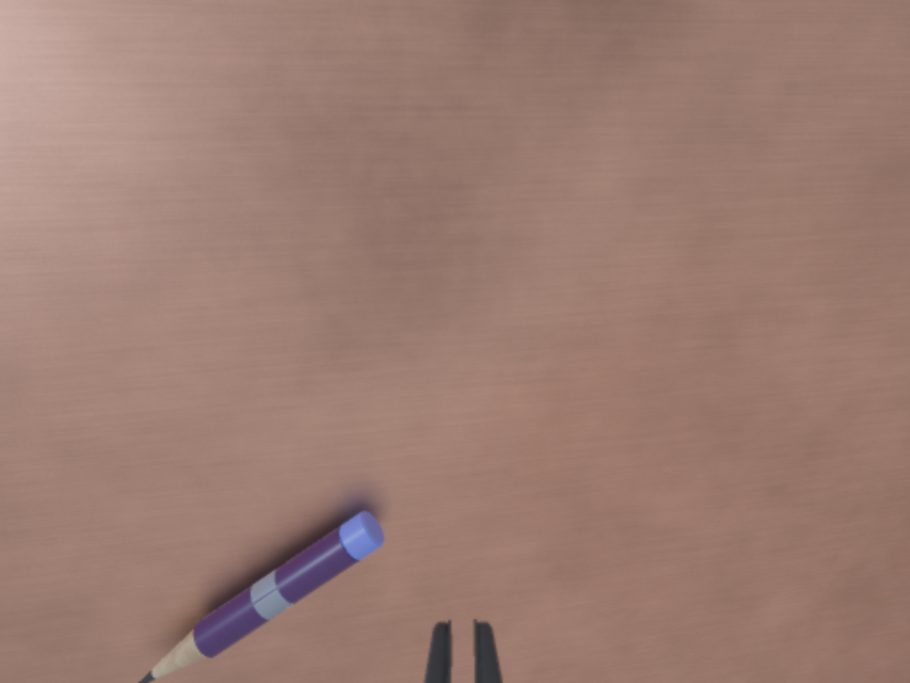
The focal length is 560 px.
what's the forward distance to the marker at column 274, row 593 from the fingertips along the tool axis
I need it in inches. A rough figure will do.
about 4 in
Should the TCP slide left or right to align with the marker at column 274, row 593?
left
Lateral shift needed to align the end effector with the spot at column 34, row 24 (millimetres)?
left 126 mm
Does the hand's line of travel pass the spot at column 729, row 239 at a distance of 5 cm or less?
no
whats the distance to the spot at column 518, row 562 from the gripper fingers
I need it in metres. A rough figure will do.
about 0.18 m
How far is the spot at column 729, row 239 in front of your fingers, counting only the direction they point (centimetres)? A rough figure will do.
about 15 cm
